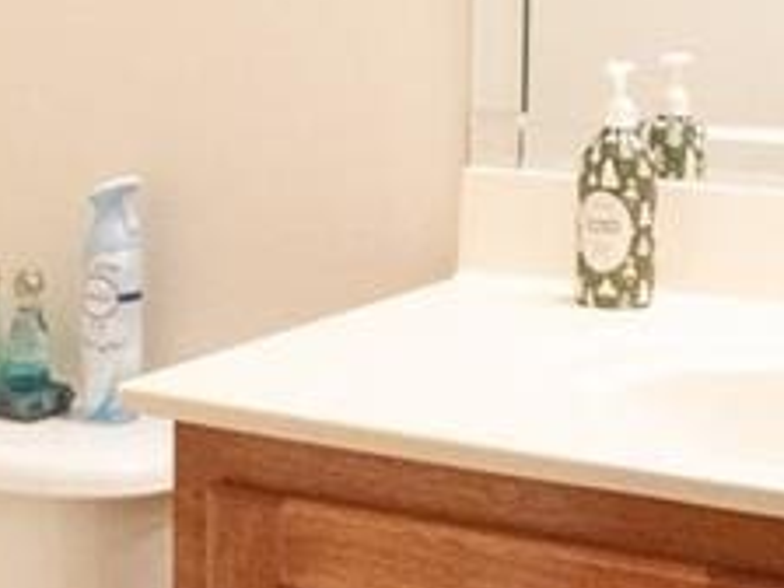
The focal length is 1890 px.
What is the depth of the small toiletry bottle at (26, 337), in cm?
185.3
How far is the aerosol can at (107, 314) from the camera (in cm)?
176.5
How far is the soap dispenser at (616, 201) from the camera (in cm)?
152.7
